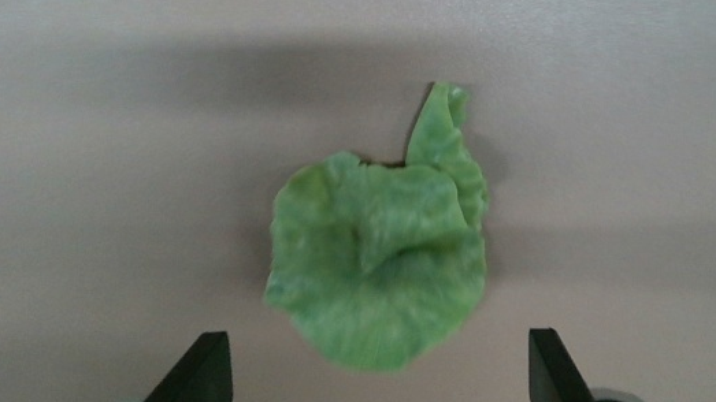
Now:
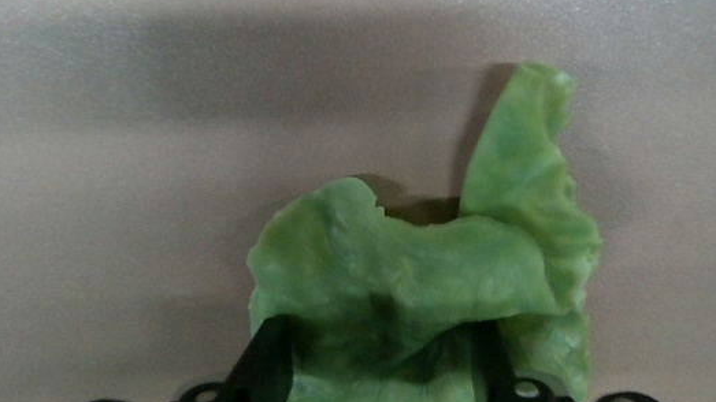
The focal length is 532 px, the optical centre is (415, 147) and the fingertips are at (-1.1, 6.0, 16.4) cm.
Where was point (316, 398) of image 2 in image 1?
[312, 290]
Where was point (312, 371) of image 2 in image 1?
[311, 273]
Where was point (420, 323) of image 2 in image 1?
[383, 242]
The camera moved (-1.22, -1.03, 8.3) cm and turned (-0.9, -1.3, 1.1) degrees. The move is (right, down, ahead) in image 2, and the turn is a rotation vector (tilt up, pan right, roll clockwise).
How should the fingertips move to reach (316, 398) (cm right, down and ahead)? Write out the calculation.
In image 1: (312, 290)
Lens distortion: small
Without the rotation = (312, 290) rotated by (0.9, 1.3, -1.1) degrees = (328, 282)
Disparity in y = 282 - 398 = -116 px
Pixels from centre = 282 - 147 = 135 px
Depth = (focal length · move down - pixels from centre · move ahead) / disparity = (532 · (-1.03) - 135 · 8.3) / (-116) = (-547.96 - 1120.5) / (-116) = -1668.46 / (-116) = 14.4 cm
Right of the camera = (x - centre x) · depth / focal length = (316 - 415) · 14.4 / 532 = -2.7 cm
Down from the camera = (y - centre y) · depth / focal length = (398 - 147) · 14.4 / 532 = 6.8 cm
From the fingertips = (right, down, depth) - fingertips = (-2.7, 6.8, 14.4) - (-1.1, 6.0, 16.4) = (-1.6, 0.8, -2.0) cm
Is that point where the fingertips would close? yes
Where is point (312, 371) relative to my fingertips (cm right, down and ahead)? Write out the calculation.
In image 1: (311, 273)
Lens distortion: small
Without the rotation = (311, 273) rotated by (0.9, 1.3, -1.1) degrees = (326, 266)
Disparity in y = 266 - 371 = -105 px
Pixels from centre = 266 - 147 = 119 px
Depth = (focal length · move down - pixels from centre · move ahead) / disparity = (532 · (-1.03) - 119 · 8.3) / (-105) = (-547.96 - 987.7) / (-105) = -1535.66 / (-105) = 14.6 cm
Right of the camera = (x - centre x) · depth / focal length = (312 - 415) · 14.6 / 532 = -2.8 cm
Down from the camera = (y - centre y) · depth / focal length = (371 - 147) · 14.6 / 532 = 6.1 cm
From the fingertips = (right, down, depth) - fingertips = (-2.8, 6.1, 14.6) - (-1.1, 6.0, 16.4) = (-1.7, 0.1, -1.8) cm
Is that point where the fingertips would close? yes
